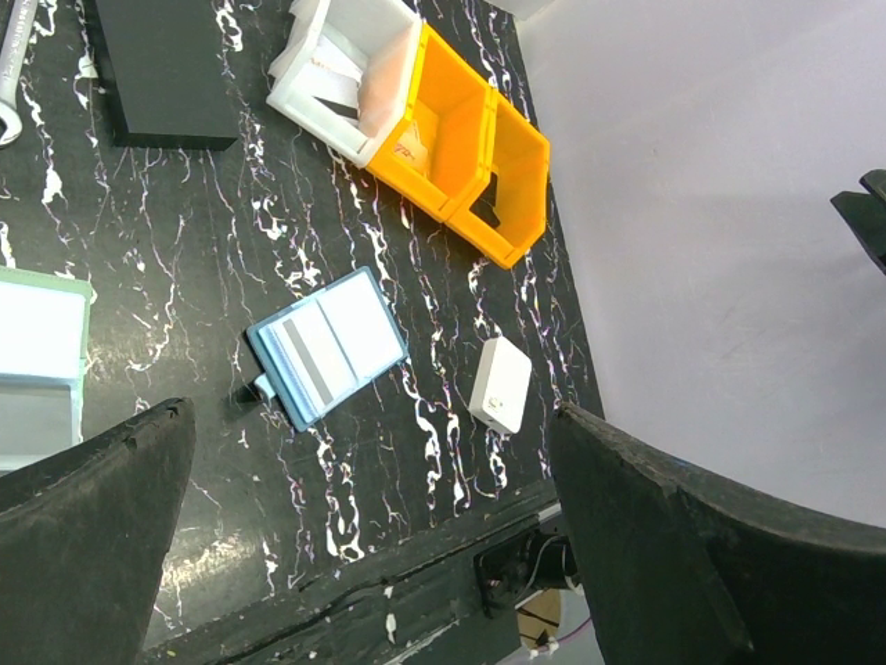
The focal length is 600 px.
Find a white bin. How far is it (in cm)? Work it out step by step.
Location: (370, 28)
Edge pixels: (286, 49), (407, 93)
Size in pixels = sqrt((407 - 286)^2 + (93 - 49)^2) = 129 px
True size ≈ 13.0 cm
Depth = focal length * true size / size in pixels = 600 * 13.0 / 129 = 60.5 cm
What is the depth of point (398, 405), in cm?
63.0
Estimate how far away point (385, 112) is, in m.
0.616
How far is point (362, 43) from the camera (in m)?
0.686
